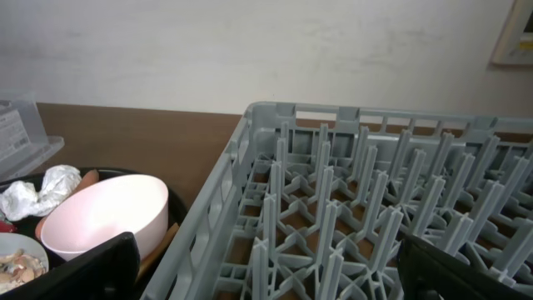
For the next grasp on the white bowl at <121, 205>, shift left or shift right? Tell me briefly.
Answer: To reach the white bowl at <121, 205>, the hand has to go left.
sideways offset the white tissue at <22, 203> vs gripper
In mm, please. Tell me briefly.
Answer: Taken left-right from the claw, the white tissue at <22, 203> is located 302 mm left.
With 100 mm more along my pointing direction, would I still be short of the white bowl at <121, 205>?
Answer: Yes.
